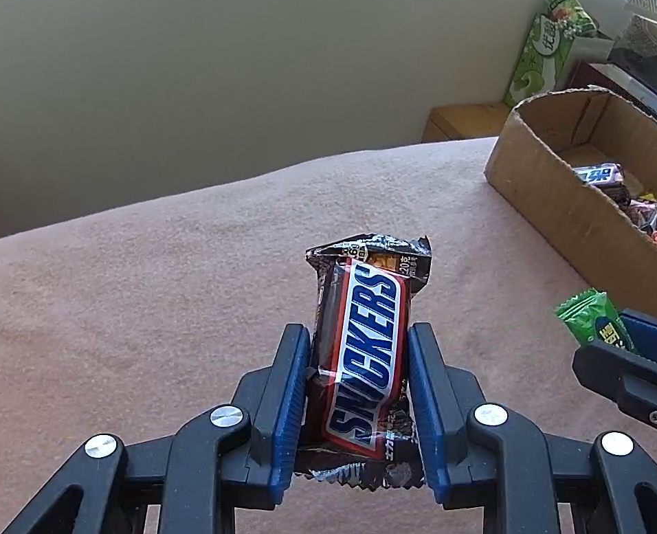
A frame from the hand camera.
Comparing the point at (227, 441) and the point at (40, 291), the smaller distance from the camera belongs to the point at (227, 441).
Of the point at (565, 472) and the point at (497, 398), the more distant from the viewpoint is the point at (497, 398).
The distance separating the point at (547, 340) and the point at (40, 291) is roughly 0.28 metres.
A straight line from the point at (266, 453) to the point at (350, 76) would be 0.70 metres long.
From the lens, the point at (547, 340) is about 0.21 metres away.
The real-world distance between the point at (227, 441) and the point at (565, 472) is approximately 0.07 metres.
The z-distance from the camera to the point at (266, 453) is 0.08 metres.
